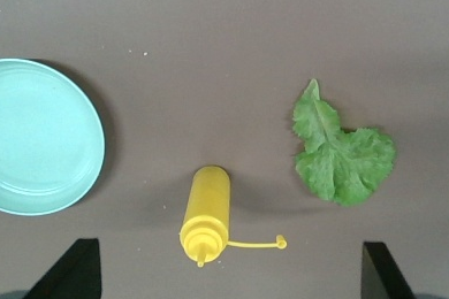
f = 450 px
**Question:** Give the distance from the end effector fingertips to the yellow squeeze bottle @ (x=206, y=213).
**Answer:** Approximately 29.9 centimeters

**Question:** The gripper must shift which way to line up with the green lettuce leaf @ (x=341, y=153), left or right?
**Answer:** Right

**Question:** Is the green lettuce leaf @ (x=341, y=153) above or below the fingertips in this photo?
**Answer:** Above

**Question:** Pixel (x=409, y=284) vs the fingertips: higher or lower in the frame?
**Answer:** Lower

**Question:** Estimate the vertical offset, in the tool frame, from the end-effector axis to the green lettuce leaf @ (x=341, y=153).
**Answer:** Down 6.5 centimeters

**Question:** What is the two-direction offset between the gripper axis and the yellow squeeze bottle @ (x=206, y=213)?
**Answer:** Left 4.6 centimeters; down 9.9 centimeters

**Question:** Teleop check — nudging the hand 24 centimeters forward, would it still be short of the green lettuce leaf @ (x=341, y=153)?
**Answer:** Yep

